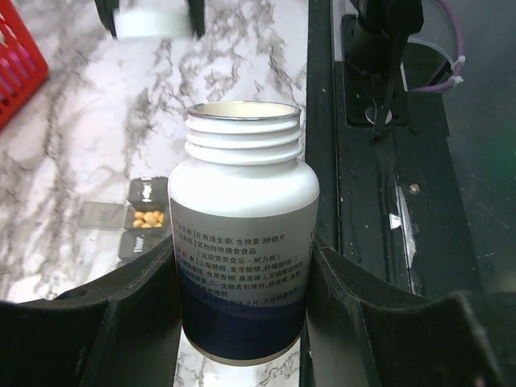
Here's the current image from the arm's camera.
Can u tell how long the pill bottle located at (244, 197) is
Round it.

It's about 9 centimetres long.

For my lab report, what is the width of the pill bottle located at (244, 197)? Round it.

Best guess: 4 centimetres.

For the pill bottle located at (244, 197) and the white cap, whose distance to the camera is larger?

The white cap sits farther back.

How far is it from the pill bottle located at (244, 197) over to the white cap located at (135, 23)? Round it.

13 centimetres or so.

